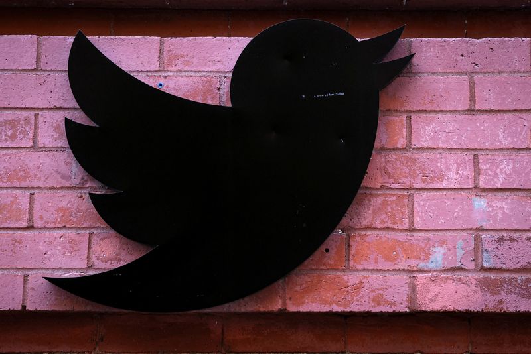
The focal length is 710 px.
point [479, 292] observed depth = 45.6 inches
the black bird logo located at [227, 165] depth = 45.6 inches
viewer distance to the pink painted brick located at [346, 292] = 45.7 inches
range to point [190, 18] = 49.0 inches
